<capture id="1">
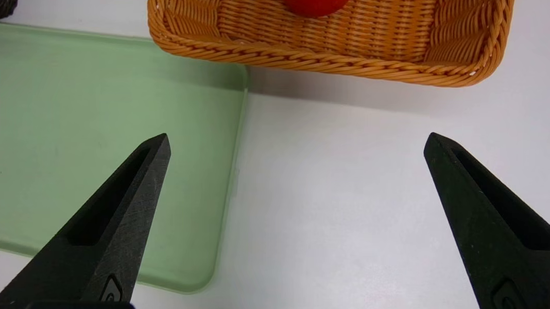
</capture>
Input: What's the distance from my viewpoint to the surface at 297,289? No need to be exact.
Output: 35 centimeters.
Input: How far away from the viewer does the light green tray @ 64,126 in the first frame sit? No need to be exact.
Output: 39 centimeters.
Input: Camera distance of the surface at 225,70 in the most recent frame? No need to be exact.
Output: 37 centimeters.
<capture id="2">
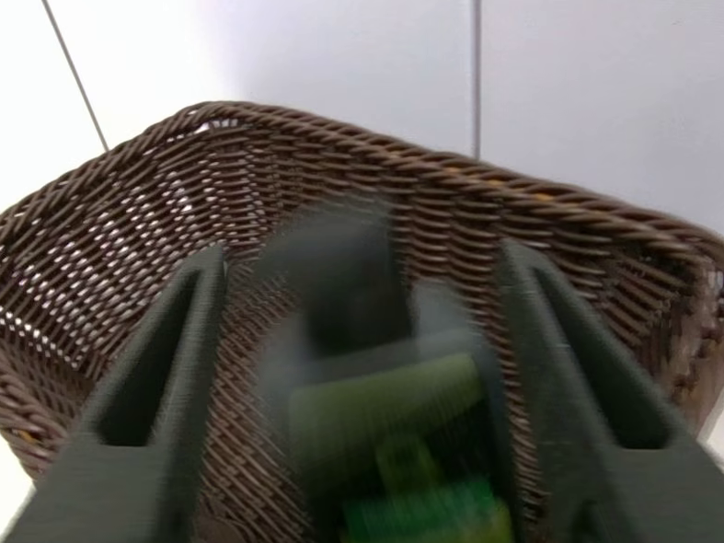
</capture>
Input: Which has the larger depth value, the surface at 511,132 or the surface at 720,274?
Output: The surface at 511,132.
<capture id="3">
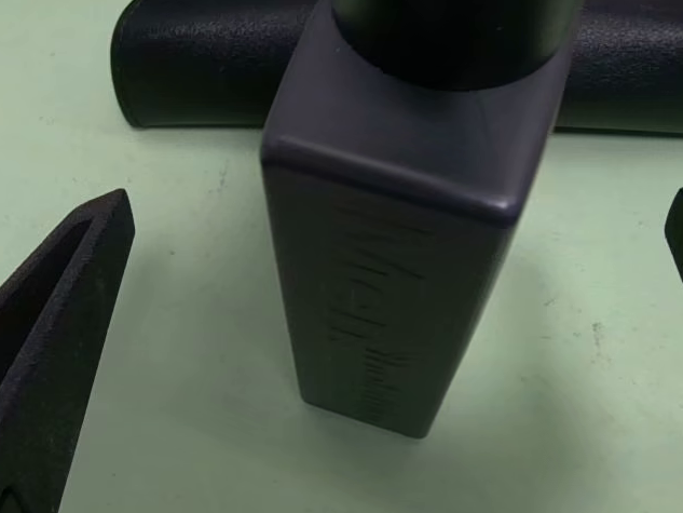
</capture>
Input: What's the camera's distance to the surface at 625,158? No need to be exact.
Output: 21 centimeters.
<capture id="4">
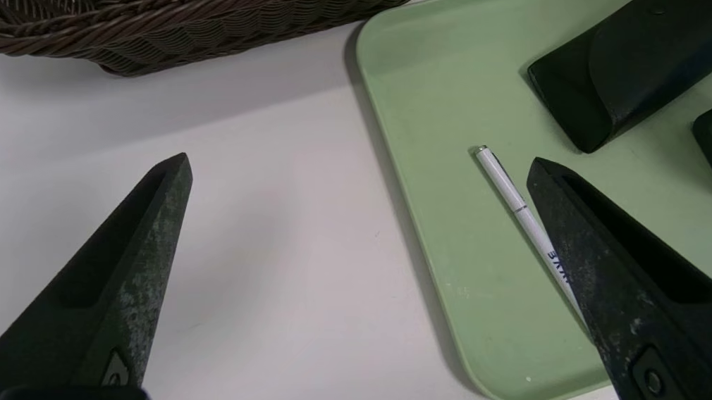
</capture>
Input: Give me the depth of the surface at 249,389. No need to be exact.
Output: 26 centimeters.
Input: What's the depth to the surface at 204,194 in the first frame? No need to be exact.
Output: 37 centimeters.
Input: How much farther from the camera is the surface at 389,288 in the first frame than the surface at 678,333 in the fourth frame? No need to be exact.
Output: 27 centimeters.
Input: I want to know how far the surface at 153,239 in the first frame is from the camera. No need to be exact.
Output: 37 centimeters.
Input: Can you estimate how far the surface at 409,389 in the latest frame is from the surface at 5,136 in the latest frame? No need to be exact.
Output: 31 centimeters.
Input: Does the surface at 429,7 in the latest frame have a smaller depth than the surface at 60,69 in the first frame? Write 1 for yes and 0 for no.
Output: 1
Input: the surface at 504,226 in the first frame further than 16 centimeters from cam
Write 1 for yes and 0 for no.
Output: 0
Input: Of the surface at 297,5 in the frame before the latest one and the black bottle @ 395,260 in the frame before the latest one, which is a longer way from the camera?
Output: The surface at 297,5 in the frame before the latest one.
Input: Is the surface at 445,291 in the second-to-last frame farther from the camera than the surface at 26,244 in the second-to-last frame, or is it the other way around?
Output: The surface at 26,244 in the second-to-last frame.
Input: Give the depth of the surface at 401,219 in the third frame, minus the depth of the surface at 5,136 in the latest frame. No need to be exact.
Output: -21 centimeters.
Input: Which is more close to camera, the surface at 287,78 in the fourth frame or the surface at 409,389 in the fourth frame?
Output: The surface at 409,389 in the fourth frame.
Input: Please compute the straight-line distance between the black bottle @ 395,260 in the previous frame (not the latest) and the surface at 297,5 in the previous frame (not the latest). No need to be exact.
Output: 12 centimeters.
